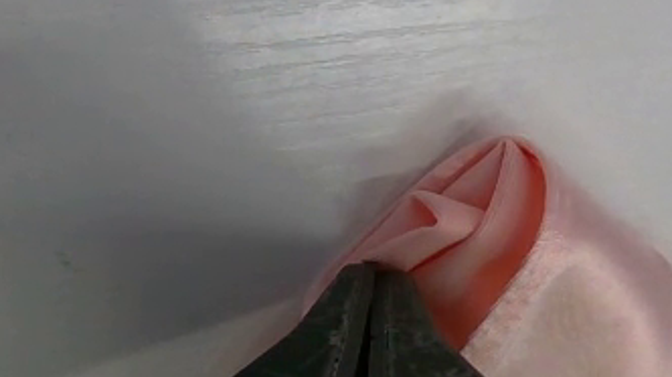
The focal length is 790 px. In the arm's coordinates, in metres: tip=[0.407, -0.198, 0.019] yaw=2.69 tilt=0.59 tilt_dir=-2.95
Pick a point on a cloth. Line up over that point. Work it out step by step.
Cloth: at (551, 294)
Going straight down, the gripper lands at: (365, 267)
Gap right in the picture ≈ 0.027 m
Gap up in the picture ≈ 0.000 m
Picture right, in the arm's axes = (cos(yaw), sin(yaw)) = (cos(2.69), sin(2.69)) = (-0.900, 0.436)
Picture up, in the arm's axes = (-sin(yaw), cos(yaw)) = (-0.436, -0.900)
Move = gap right * picture right + gap up * picture up = 0.027 * (-0.900, 0.436) + 0.000 * (-0.436, -0.900) = (-0.024, 0.012) m
Target = tip + move = (0.407, -0.198) + (-0.024, 0.012) = (0.383, -0.186) m
Distance to move = sqrt((-0.024)^2 + 0.012^2) = 0.027 m
Lined up already (within 0.02 m)? 0.027 >= 0.02, so no
